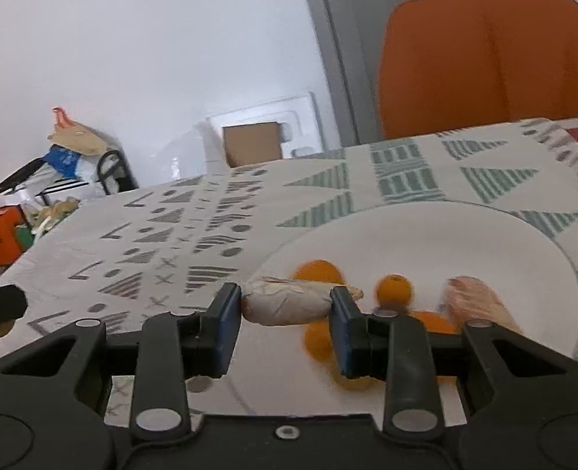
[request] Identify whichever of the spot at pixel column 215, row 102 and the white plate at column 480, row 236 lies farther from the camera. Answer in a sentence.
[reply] The spot at pixel column 215, row 102 lies farther out.
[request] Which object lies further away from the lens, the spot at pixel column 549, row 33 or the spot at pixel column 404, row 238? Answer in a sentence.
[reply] It would be the spot at pixel column 549, row 33.
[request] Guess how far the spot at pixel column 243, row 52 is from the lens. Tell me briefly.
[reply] Roughly 1641 millimetres from the viewpoint.
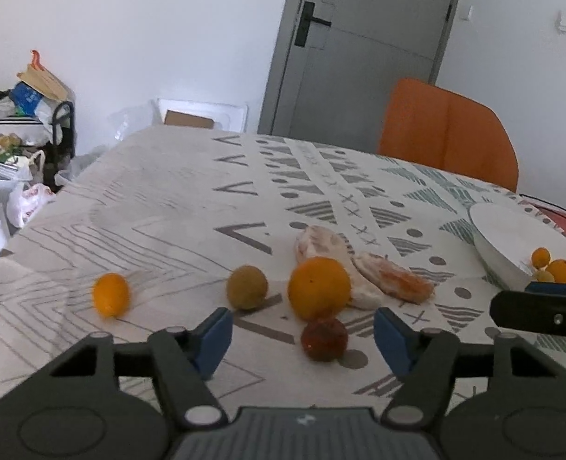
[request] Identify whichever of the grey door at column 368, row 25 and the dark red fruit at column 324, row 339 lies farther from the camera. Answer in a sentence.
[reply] The grey door lies farther out.
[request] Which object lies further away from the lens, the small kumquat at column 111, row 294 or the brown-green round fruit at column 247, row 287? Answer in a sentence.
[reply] It would be the brown-green round fruit.
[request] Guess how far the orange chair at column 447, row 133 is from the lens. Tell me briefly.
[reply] Roughly 849 millimetres from the viewpoint.
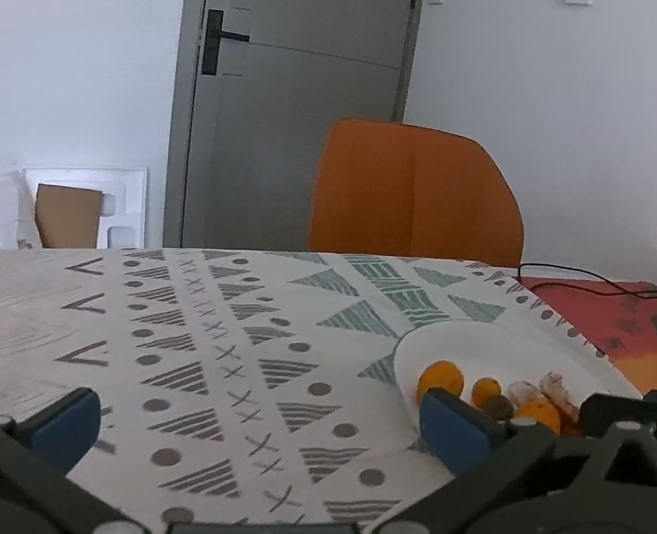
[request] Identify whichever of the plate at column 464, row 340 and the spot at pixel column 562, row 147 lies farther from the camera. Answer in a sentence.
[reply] The spot at pixel column 562, row 147 lies farther out.
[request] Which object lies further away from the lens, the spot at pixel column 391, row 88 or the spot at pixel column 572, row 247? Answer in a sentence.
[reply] It would be the spot at pixel column 391, row 88.
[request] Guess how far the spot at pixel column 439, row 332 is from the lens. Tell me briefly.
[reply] Roughly 421 millimetres from the viewpoint.
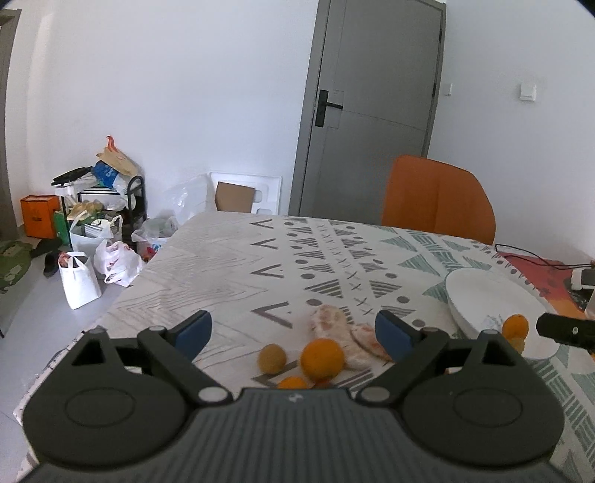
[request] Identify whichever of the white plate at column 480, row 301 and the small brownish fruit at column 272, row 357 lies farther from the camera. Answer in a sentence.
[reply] The white plate lies farther out.
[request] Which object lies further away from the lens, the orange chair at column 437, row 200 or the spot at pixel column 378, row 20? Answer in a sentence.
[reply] It would be the spot at pixel column 378, row 20.
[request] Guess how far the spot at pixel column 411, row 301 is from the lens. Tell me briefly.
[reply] Roughly 350 millimetres from the viewpoint.
